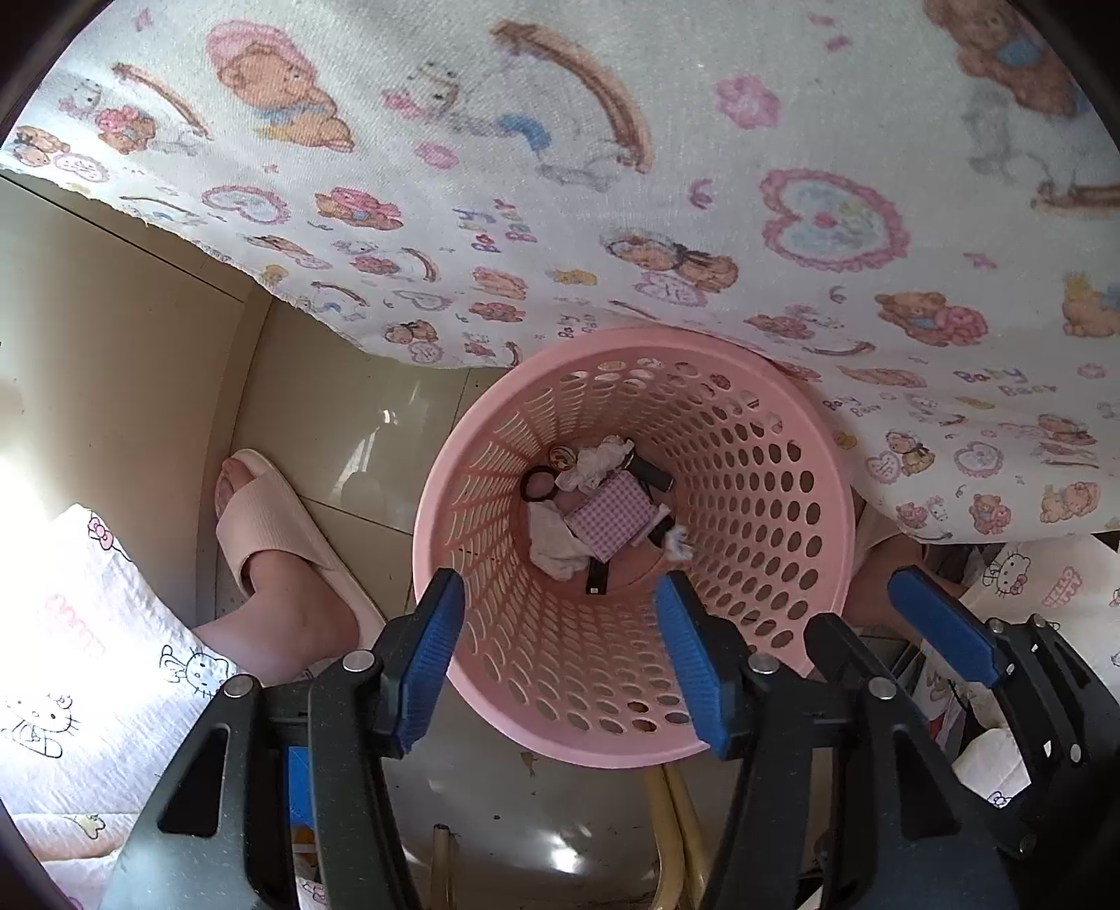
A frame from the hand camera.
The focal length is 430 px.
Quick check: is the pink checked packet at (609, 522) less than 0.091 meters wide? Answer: yes
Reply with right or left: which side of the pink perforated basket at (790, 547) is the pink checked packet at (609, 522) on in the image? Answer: left
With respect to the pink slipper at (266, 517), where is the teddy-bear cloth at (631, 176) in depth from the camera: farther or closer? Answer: closer
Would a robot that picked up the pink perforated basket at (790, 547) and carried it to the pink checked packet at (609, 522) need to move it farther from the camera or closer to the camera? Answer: farther
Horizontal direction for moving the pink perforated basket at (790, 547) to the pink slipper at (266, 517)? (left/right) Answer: left
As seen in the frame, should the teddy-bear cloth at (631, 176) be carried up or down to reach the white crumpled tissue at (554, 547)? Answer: down
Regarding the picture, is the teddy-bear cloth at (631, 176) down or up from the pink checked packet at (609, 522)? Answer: up
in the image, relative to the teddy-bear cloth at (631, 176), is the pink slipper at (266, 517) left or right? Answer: left
